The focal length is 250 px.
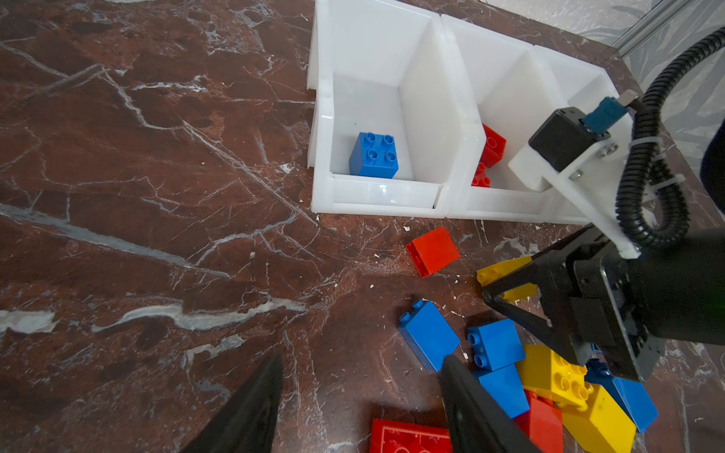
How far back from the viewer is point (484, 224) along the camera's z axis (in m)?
0.277

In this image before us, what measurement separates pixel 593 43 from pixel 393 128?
611 millimetres

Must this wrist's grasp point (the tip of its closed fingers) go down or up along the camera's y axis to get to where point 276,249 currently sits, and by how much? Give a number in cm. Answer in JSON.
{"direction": "up", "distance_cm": 3.2}

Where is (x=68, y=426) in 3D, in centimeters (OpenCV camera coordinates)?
(-15.8, 10.2, 13.8)

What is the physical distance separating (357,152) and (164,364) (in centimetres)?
19.5

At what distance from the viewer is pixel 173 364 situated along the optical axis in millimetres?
160

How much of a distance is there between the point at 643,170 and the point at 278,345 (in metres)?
0.229

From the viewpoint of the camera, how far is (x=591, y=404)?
0.204m

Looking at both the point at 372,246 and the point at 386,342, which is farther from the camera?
the point at 372,246

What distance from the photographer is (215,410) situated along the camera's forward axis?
0.518 feet

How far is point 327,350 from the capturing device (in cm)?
18.9

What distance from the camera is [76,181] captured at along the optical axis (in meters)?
0.179

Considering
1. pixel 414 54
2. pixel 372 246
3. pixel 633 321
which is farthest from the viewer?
pixel 414 54

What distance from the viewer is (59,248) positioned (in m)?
0.163

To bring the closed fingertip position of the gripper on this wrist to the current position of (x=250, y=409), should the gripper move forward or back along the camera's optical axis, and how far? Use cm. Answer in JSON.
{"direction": "back", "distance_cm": 2.4}

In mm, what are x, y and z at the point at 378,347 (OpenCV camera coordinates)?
(13, 90, 200)

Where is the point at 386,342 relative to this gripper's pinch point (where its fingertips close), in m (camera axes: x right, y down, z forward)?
(0.021, 0.037, 0.109)

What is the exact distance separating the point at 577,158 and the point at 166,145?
0.294 meters

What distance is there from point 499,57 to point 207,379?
38.9cm

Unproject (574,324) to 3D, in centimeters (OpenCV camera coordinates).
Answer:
(13.3, 5.8, 15.9)

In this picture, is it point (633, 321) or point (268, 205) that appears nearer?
point (633, 321)

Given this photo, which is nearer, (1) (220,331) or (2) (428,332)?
(1) (220,331)

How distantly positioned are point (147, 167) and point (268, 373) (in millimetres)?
196

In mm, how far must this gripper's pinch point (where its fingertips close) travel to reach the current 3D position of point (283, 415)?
110

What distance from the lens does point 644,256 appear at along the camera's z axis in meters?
0.143

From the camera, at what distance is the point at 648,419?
212 mm

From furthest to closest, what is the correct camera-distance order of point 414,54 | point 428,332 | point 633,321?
point 414,54, point 428,332, point 633,321
